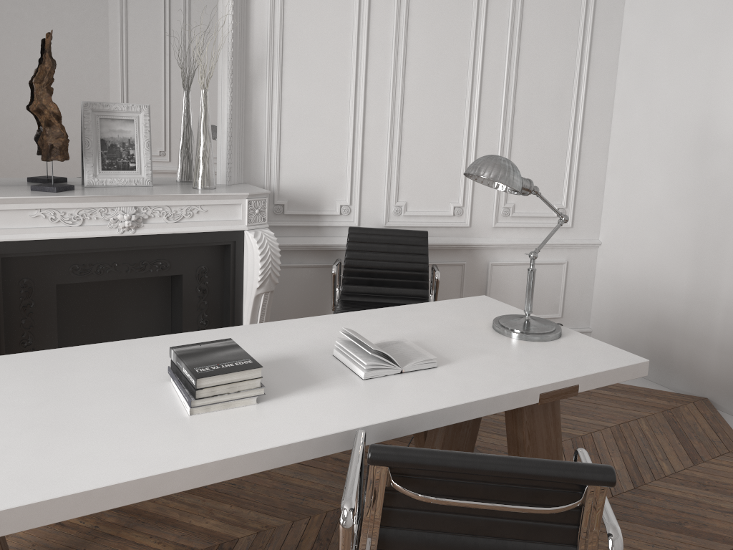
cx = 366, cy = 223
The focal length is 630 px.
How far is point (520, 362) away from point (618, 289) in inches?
96.2

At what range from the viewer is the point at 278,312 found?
12.9 feet

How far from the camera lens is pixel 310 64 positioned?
3752 millimetres

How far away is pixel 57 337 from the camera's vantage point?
311cm

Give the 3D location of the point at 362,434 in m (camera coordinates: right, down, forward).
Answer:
(-0.01, 0.53, 1.60)

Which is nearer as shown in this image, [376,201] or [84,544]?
[84,544]

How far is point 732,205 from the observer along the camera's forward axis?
3.63m

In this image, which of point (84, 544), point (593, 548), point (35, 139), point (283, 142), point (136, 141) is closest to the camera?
point (593, 548)

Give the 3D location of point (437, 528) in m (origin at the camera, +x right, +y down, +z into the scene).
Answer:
(0.15, 0.65, 1.35)

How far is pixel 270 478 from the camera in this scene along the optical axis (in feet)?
9.00

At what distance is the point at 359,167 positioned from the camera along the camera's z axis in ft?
12.8

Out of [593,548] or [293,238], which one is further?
[293,238]

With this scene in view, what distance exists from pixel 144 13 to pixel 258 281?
1.52m

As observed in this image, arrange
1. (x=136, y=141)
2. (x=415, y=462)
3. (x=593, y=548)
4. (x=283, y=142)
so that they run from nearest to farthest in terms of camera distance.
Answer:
(x=415, y=462)
(x=593, y=548)
(x=136, y=141)
(x=283, y=142)

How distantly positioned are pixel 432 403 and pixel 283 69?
2459 mm

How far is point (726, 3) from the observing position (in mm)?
3615

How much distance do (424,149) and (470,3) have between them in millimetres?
945

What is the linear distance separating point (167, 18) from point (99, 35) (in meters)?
0.36

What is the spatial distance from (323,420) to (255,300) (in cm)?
176

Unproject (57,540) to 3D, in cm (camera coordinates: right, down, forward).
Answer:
(-112, 114, 229)

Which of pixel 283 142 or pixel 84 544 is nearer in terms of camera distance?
pixel 84 544

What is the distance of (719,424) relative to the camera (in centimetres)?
347

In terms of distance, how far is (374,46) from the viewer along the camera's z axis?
383cm
